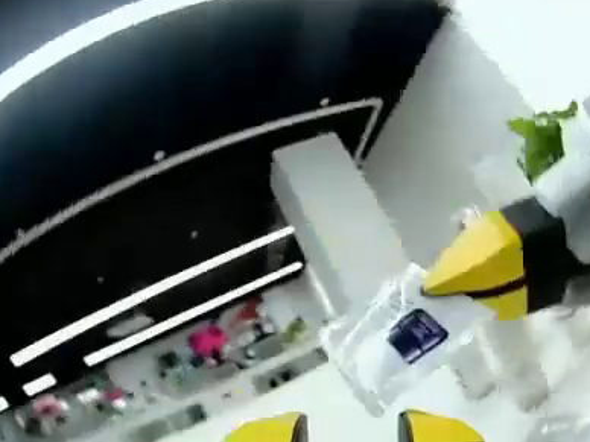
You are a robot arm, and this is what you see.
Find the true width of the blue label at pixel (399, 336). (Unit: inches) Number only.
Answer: 0.8
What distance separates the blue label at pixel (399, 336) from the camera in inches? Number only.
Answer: 5.2
